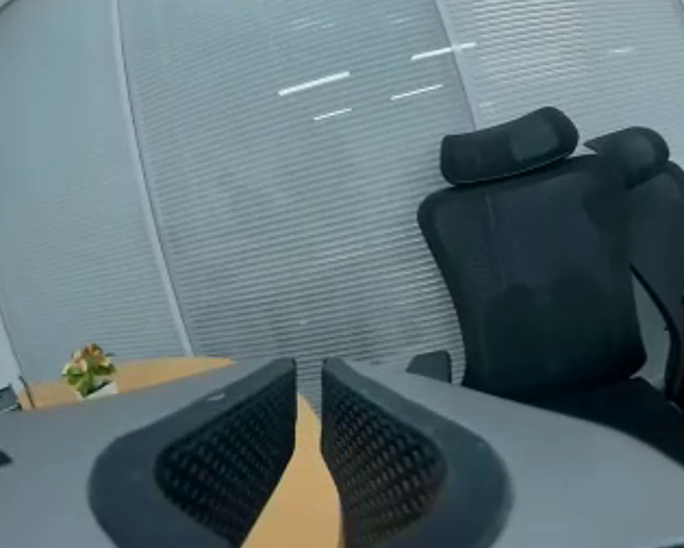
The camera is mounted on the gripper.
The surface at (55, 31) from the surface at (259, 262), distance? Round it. 134 centimetres
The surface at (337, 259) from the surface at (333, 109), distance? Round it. 46 centimetres
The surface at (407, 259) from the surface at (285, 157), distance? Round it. 49 centimetres
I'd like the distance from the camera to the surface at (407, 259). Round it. 100 centimetres
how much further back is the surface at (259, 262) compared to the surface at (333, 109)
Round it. 14 centimetres
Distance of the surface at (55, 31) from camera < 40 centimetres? nope
